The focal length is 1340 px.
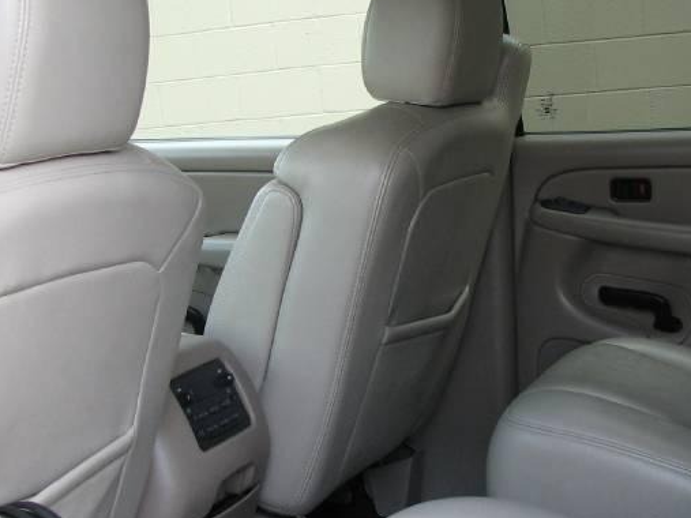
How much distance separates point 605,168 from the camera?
123 inches

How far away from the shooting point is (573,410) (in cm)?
225

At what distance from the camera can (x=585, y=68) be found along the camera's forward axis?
318 cm

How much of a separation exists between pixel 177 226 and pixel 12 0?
1.47 ft

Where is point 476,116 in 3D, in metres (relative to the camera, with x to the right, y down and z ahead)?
(0.25, -0.27, 2.55)

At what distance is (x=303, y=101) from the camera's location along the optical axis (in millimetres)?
4261

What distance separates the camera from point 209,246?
3404 millimetres

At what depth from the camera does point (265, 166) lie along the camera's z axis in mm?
3512

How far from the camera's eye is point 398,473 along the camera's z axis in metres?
3.00

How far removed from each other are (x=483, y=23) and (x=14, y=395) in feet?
4.19

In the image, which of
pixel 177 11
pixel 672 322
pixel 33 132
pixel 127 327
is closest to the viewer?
pixel 33 132

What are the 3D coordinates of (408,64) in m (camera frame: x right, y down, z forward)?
(0.11, -0.35, 2.40)

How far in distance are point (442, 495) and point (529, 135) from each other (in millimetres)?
891

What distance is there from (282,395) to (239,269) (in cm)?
24

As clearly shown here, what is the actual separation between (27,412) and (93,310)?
15 cm

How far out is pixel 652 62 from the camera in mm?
3120

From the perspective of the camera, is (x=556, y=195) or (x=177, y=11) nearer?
(x=556, y=195)

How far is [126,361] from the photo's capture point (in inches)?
69.5

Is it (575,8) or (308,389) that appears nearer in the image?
(308,389)

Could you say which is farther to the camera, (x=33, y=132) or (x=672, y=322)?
(x=672, y=322)

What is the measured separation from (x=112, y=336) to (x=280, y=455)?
2.56ft

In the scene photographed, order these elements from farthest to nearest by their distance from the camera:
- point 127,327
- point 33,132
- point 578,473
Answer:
point 578,473 > point 127,327 > point 33,132

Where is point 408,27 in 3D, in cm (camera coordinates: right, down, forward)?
(11, -41, 239)
